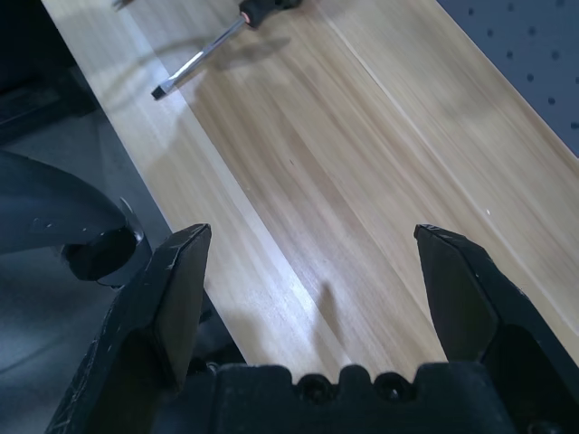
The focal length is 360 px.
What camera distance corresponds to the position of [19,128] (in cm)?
84.5

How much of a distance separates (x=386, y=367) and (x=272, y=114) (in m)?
0.19

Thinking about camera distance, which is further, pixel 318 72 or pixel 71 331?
pixel 71 331

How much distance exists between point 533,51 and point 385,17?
0.12 metres

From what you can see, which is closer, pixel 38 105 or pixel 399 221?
pixel 399 221

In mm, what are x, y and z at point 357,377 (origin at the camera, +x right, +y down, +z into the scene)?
(12, 28, 61)

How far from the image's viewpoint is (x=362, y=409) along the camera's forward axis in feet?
0.18

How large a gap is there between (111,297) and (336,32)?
0.73 meters

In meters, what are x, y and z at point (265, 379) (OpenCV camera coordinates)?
(-0.003, 0.028, 0.061)

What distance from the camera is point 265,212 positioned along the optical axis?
0.792ft

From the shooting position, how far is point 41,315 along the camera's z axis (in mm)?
773

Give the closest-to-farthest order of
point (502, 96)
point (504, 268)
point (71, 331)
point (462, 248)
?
point (462, 248) → point (504, 268) → point (502, 96) → point (71, 331)

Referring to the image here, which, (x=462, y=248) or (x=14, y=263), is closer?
(x=462, y=248)

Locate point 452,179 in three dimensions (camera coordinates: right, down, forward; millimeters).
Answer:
(122, -26, 262)

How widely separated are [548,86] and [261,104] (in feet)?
0.71

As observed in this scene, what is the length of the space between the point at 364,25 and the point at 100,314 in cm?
76.7

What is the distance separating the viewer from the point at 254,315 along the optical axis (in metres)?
0.22

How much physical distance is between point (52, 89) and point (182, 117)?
77.9cm

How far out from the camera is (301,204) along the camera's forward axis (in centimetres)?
24.6

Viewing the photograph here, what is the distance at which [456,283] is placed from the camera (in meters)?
0.10

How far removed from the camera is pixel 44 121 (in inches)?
34.20

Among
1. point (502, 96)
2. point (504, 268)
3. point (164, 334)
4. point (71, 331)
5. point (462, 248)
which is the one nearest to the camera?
point (164, 334)

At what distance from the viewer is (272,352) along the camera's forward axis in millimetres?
215
